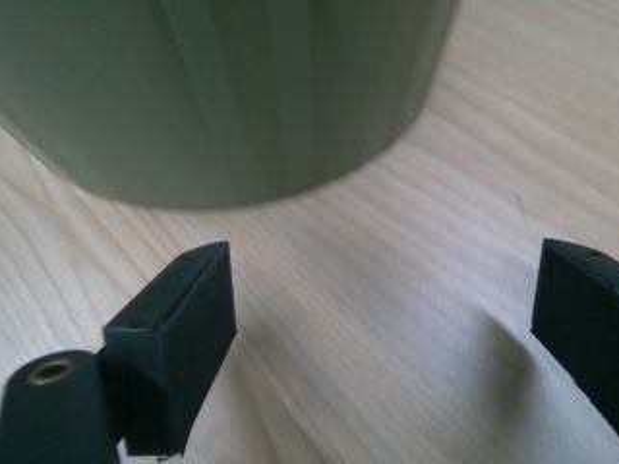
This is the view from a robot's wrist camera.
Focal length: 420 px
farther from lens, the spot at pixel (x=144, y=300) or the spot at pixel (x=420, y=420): the spot at pixel (x=420, y=420)
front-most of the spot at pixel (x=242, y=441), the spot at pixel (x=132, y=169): the spot at pixel (x=242, y=441)
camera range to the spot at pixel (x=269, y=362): 105 mm
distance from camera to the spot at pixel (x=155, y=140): 105 mm
